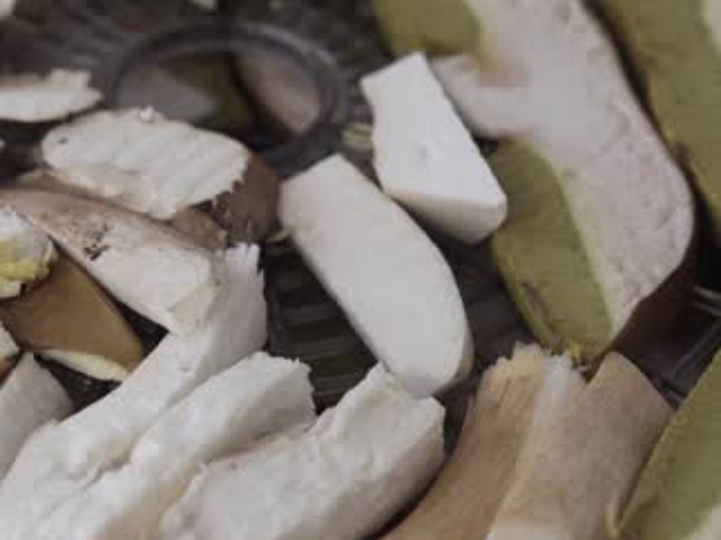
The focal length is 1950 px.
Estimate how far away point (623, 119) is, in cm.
41.0
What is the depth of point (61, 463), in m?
0.35
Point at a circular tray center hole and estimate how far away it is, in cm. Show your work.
Location: (224, 83)
Opposite edges: (121, 63), (324, 101)
Size in pixels = √((324 − 121)² + (101 − 63)²) = 207 px
Physical size ≈ 4.7 cm
Depth = focal length × physical size ÷ size in pixels = 1950 × 4.7 ÷ 207 = 44.3 cm
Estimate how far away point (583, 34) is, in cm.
42.6
